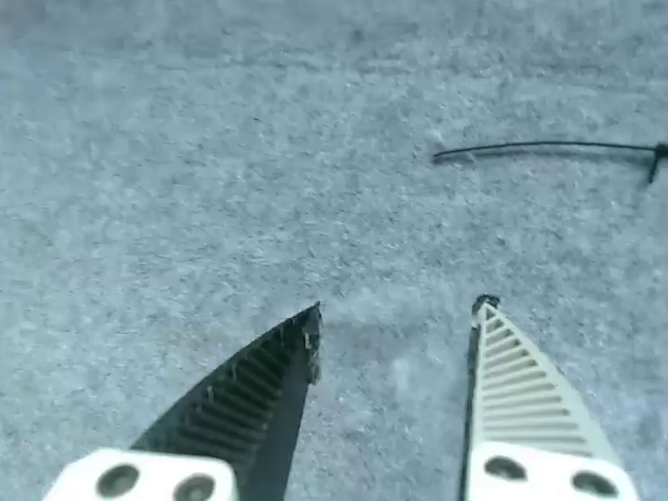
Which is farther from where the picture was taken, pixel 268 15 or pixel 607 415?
pixel 268 15

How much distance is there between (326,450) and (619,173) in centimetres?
16.0

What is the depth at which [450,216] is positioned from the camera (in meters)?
0.187

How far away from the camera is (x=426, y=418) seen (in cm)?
19.6

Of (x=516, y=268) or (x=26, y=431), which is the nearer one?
(x=516, y=268)

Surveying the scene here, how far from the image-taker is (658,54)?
0.529 ft

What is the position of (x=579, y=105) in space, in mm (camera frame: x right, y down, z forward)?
(87, -51, 170)

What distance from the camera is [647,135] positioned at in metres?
0.163

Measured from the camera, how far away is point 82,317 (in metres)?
0.257

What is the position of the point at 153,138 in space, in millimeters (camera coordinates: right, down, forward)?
(-88, -55, 236)

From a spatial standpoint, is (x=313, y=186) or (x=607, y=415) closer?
(x=607, y=415)

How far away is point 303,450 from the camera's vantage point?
0.710ft

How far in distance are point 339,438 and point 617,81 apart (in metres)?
0.175

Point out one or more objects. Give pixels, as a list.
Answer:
- cable tie (548, 144)

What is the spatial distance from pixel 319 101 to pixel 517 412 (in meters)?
0.154

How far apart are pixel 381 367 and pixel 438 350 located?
0.084 ft

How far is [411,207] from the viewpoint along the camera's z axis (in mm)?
193

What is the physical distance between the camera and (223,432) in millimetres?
89
